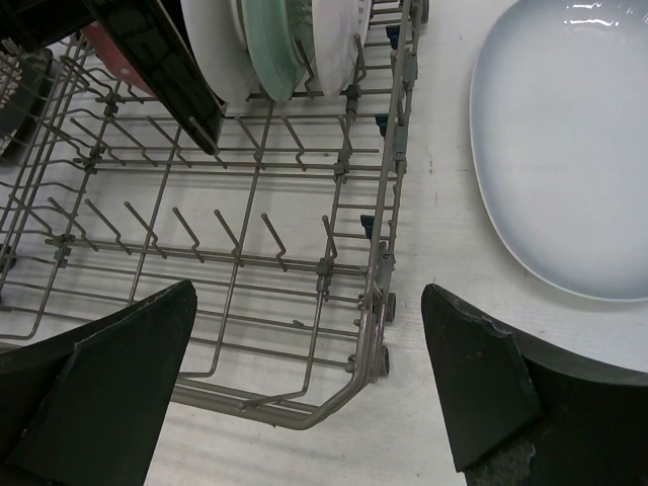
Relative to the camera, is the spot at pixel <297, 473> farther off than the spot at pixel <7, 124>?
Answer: No.
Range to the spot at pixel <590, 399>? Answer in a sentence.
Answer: The z-distance from the camera to the spot at pixel <590, 399> is 5.8 cm.
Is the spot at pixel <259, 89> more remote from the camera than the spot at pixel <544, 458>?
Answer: Yes.
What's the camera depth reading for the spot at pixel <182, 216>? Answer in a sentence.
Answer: The depth of the spot at pixel <182, 216> is 44.8 cm.
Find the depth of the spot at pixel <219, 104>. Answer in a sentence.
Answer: The camera depth at the spot at pixel <219, 104> is 36.4 cm.
